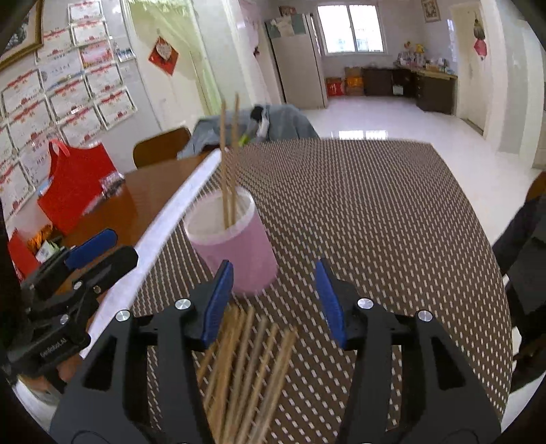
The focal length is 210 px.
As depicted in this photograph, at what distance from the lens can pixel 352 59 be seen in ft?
10.23

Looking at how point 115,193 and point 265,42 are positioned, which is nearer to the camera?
point 115,193

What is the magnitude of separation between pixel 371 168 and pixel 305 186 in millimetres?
149

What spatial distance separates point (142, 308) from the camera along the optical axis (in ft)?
0.85

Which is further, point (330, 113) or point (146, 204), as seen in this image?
point (330, 113)

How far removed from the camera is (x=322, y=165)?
44.3cm

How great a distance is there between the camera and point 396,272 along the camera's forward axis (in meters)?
0.23

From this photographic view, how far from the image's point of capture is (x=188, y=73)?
5.167ft

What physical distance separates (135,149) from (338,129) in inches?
88.97

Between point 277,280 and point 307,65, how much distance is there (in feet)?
11.33

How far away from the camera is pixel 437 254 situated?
0.23m

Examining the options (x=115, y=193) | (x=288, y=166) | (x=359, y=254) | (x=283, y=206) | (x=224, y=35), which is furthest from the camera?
(x=224, y=35)

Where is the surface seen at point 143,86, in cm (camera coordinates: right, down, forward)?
(-88.1, -85.7, 105.1)

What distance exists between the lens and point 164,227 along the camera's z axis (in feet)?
1.34

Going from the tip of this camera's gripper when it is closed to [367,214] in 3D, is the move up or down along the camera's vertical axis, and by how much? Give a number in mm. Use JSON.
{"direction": "up", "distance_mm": 33}

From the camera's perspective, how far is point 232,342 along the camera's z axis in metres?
0.21

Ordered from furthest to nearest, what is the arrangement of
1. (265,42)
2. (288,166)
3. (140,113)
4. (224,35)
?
1. (265,42)
2. (224,35)
3. (140,113)
4. (288,166)

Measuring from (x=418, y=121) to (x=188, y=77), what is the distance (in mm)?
2909

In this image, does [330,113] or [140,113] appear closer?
[140,113]

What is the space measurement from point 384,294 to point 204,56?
90.65 inches

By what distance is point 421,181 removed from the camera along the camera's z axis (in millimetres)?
339

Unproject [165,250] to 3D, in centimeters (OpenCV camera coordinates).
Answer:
(-20.0, 7.1, 35.3)

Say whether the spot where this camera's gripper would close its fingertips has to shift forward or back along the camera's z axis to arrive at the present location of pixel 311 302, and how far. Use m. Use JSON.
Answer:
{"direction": "forward", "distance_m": 0.103}

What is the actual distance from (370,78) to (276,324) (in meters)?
4.33

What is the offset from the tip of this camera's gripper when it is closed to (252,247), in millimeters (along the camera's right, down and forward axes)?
(-22, -1, 83)

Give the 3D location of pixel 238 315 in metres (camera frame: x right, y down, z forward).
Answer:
(-0.042, 0.125, 0.232)

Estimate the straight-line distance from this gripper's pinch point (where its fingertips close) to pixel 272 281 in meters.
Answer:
0.14
